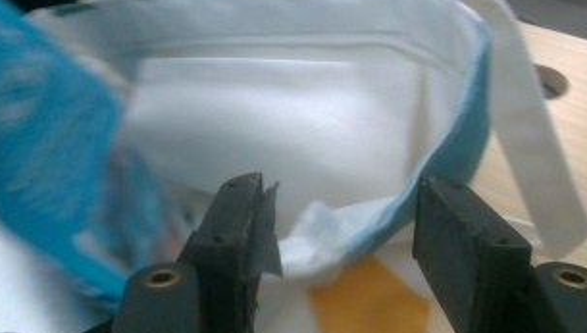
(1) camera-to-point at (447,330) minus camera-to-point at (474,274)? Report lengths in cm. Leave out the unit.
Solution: 18
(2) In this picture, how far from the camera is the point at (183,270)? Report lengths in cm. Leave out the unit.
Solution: 7
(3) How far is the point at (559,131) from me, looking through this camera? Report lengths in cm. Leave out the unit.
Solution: 33
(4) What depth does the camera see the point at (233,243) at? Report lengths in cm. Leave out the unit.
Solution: 7
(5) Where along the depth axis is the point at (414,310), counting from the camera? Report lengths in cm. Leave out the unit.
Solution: 25
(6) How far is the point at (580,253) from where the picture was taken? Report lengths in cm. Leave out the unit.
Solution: 27
